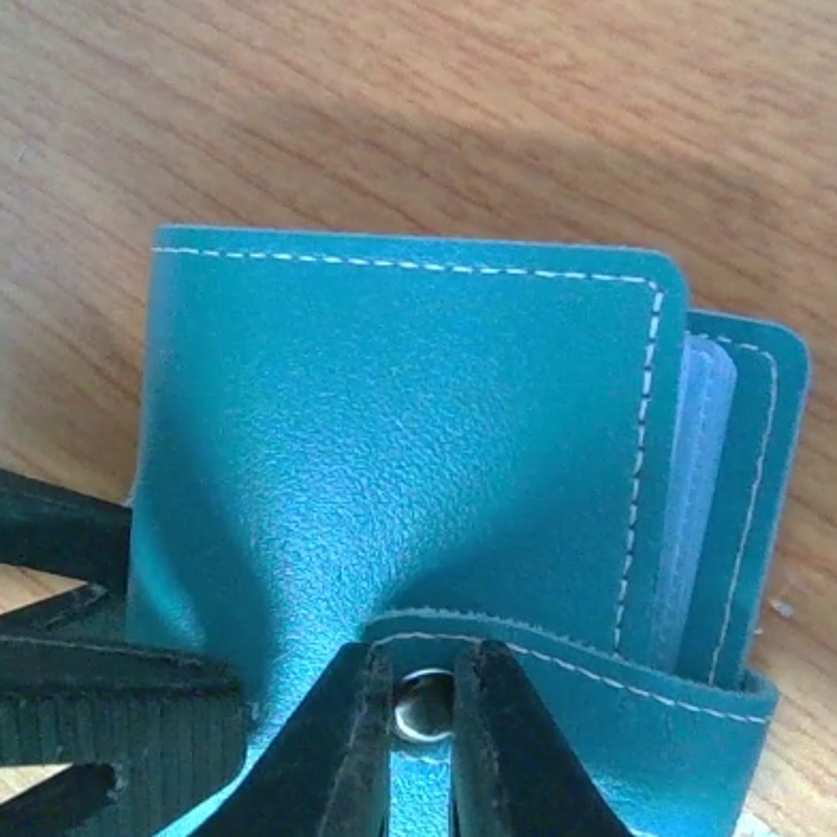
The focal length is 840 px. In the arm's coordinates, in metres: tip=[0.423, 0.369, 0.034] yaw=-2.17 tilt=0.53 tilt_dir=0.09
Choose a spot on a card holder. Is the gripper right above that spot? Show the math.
Card holder: at (423, 447)
Going straight down, the gripper lands at: (432, 673)
Gap right in the image ≈ -0.002 m
Gap up in the image ≈ 0.025 m
Image right, in the arm's axes = (cos(yaw), sin(yaw)) = (cos(-2.17), sin(-2.17)) = (-0.564, -0.826)
Image up, in the arm's axes = (-sin(yaw), cos(yaw)) = (0.826, -0.564)
Move = gap right * image right + gap up * image up = -0.002 * (-0.564, -0.826) + 0.025 * (0.826, -0.564) = (0.022, -0.012) m
Goal = tip + move = (0.423, 0.369) + (0.022, -0.012) = (0.445, 0.357) m
Length of the move = sqrt(0.022^2 + (-0.012)^2) = 0.025 m
Lined up (within 0.02 m)? 0.025 >= 0.02, so no
